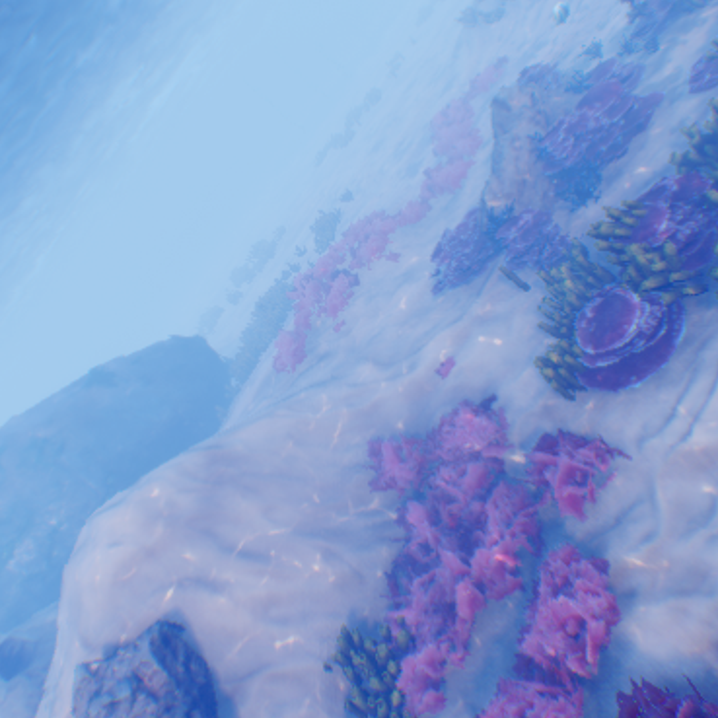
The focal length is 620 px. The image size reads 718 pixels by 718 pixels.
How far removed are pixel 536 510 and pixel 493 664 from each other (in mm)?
2037

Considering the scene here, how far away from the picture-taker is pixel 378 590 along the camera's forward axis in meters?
9.94

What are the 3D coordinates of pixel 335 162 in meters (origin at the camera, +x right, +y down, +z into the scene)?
(-1.47, -12.02, 36.55)

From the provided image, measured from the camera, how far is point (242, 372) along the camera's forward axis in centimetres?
2403

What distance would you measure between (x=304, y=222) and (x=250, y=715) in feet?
89.5

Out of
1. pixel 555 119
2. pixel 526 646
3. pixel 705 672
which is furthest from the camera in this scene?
pixel 555 119

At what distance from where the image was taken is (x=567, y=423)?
9.58 metres

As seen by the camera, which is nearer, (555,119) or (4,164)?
(555,119)

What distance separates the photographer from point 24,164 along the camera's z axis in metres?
26.7

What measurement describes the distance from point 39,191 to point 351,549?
1243 inches

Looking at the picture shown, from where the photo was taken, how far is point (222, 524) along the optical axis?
10.7 m

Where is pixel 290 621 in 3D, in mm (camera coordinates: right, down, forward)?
(-1073, 3918, 9917)

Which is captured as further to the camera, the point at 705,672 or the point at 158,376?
the point at 158,376

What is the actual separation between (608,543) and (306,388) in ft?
26.4

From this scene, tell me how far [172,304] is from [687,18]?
6554 cm

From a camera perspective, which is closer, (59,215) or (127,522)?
(127,522)

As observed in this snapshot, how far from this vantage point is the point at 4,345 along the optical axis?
72.7 metres

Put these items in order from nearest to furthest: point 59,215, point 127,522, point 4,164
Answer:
point 127,522
point 4,164
point 59,215

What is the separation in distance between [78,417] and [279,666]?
13.9m

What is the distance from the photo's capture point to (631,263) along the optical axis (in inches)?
366

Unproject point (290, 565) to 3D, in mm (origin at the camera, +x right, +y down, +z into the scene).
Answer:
(-1135, 3254, 10421)

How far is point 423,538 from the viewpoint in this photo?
10345 millimetres

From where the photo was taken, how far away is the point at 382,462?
11271 mm
